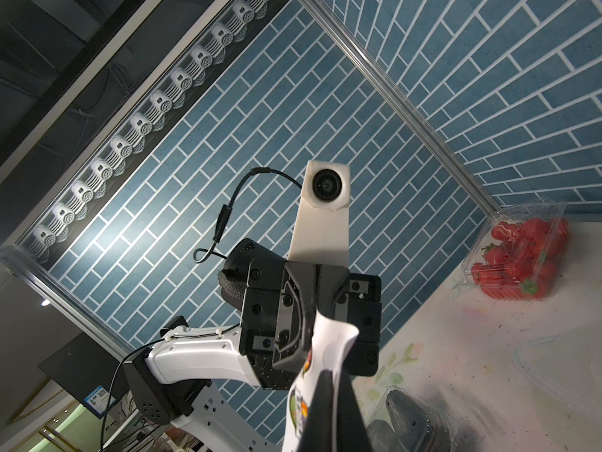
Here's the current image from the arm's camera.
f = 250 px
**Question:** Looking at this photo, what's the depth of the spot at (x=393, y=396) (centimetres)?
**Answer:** 42 cm

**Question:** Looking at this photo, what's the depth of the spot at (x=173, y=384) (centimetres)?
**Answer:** 43 cm

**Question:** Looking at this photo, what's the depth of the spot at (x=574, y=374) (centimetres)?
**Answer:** 29 cm

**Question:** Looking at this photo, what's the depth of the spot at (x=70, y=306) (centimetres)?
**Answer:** 76 cm

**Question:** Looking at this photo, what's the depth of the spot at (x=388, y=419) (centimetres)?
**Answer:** 40 cm

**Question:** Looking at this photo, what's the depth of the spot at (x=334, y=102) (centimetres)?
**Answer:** 72 cm

